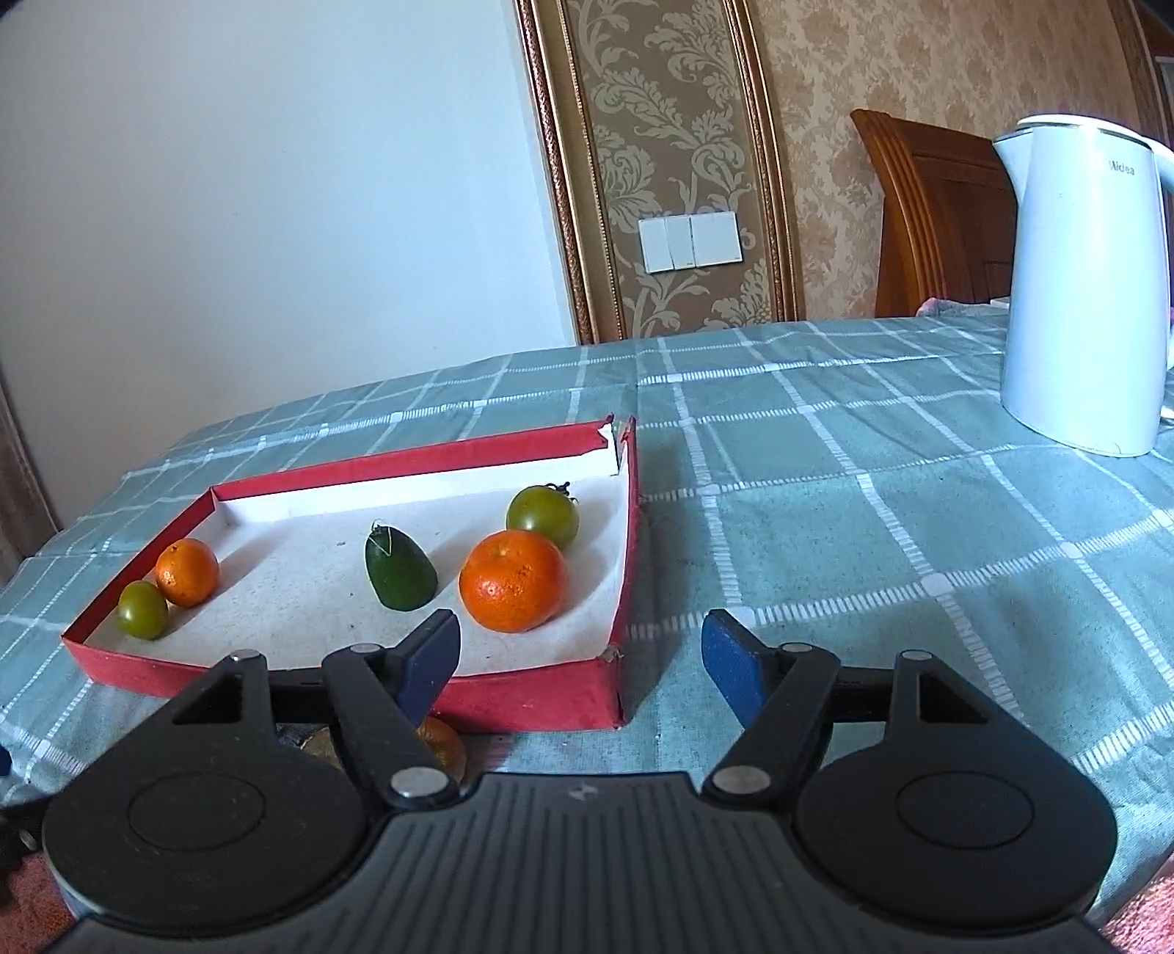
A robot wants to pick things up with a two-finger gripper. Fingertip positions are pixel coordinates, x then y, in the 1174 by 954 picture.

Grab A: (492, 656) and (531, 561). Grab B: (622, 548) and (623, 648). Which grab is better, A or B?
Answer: A

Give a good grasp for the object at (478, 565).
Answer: [[439, 613], [604, 593]]

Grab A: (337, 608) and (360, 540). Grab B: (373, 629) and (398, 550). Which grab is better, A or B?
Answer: B

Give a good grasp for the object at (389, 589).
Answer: [[354, 584], [464, 578]]

